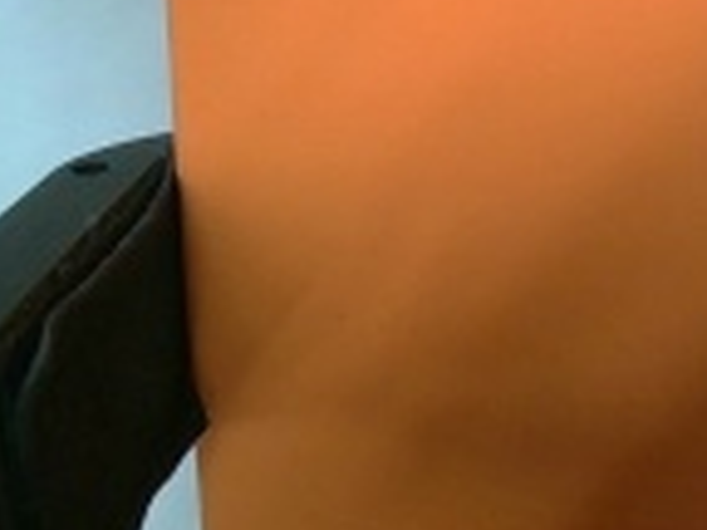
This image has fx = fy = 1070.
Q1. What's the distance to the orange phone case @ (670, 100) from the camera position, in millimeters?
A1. Roughly 74 mm

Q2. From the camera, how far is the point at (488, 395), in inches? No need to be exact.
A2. Roughly 3 in

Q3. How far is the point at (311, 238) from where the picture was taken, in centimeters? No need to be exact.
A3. Roughly 8 cm

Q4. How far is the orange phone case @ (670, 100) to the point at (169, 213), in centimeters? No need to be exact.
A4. Roughly 4 cm

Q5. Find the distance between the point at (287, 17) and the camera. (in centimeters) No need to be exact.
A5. Roughly 8 cm

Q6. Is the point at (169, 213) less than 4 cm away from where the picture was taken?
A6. No

